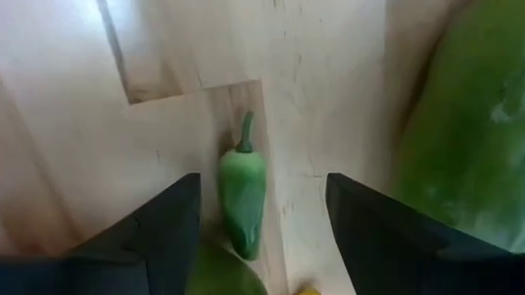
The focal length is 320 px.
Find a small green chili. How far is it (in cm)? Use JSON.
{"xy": [243, 192], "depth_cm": 10.8}
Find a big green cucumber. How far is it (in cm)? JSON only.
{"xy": [488, 109], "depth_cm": 9.0}
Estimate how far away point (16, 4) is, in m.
0.085
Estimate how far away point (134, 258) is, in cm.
5.6
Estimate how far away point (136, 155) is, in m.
0.109
